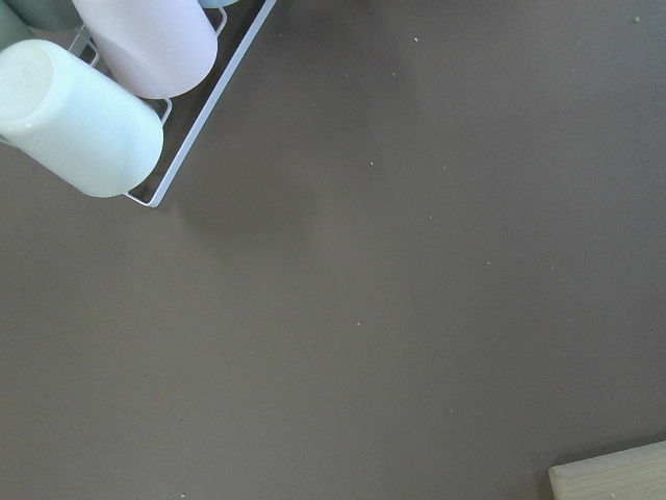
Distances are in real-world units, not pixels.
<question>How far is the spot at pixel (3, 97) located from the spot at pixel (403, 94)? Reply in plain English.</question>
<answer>The spot at pixel (3, 97) and the spot at pixel (403, 94) sit about 28.1 cm from each other.</answer>
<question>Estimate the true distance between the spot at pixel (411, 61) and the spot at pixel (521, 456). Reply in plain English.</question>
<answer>As the crow flies, the spot at pixel (411, 61) to the spot at pixel (521, 456) is 33.6 cm.</answer>
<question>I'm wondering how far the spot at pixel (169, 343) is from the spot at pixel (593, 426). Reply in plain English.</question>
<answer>A string stretched from the spot at pixel (593, 426) to the spot at pixel (169, 343) would measure 35.5 cm.</answer>
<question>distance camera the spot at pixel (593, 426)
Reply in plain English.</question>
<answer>Looking through the camera, the spot at pixel (593, 426) is about 38.8 cm away.</answer>
